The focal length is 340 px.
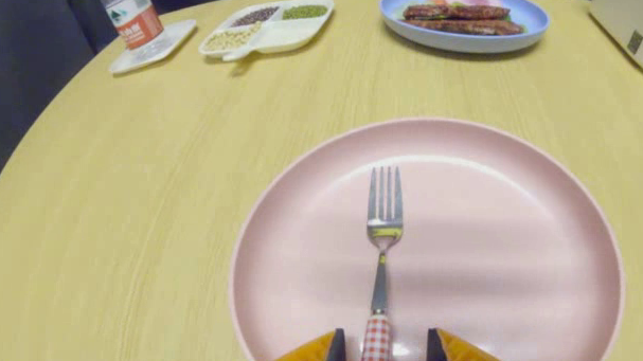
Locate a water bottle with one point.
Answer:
(127, 6)

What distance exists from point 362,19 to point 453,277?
14.39 inches

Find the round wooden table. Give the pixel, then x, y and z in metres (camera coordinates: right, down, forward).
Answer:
(131,203), at (-0.153, 0.019, 0.240)

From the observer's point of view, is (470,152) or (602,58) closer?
(470,152)

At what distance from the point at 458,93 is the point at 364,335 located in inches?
8.64

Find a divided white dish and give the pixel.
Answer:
(268,26)

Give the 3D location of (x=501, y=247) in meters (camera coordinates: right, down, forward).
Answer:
(0.093, 0.041, 0.157)

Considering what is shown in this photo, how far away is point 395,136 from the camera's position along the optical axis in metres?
0.199

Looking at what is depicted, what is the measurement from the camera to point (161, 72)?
384 mm

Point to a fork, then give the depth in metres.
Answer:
(380, 267), 0.164 metres

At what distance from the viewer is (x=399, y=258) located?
0.167 meters

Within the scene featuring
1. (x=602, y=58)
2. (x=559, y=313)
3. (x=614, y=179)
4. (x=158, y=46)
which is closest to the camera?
(x=559, y=313)

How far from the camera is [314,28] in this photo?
1.110 ft

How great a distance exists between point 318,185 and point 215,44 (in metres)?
0.272

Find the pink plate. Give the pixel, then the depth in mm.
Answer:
(513, 245), 156 mm

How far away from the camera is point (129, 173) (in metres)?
0.266

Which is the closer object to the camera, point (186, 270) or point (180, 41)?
point (186, 270)

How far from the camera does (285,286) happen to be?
166 millimetres

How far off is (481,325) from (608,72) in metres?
0.333

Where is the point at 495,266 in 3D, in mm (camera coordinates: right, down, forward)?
(86, 51, 151)

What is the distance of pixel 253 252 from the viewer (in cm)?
16.7

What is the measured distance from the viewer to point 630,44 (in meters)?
0.239
